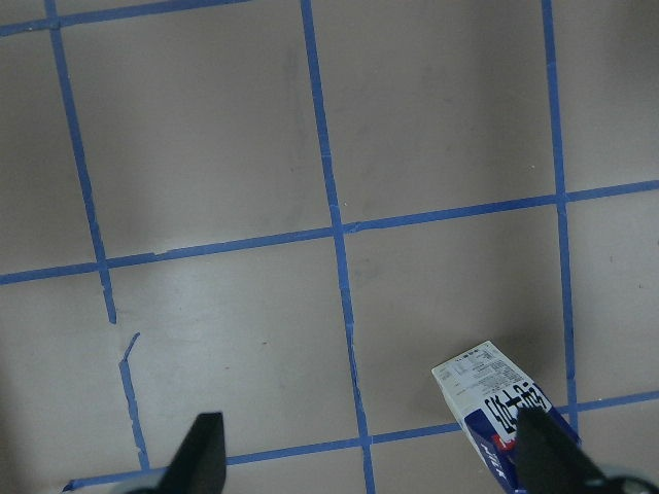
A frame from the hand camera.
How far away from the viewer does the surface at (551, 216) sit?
19.9 inches.
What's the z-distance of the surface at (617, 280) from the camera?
20.4 inches.
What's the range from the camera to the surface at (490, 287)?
20.2 inches.
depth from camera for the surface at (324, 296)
20.0 inches.
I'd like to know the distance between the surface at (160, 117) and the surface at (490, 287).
15.2 inches.
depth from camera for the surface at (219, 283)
19.7 inches.
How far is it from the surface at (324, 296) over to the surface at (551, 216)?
10.1 inches.
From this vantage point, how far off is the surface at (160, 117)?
18.6 inches.
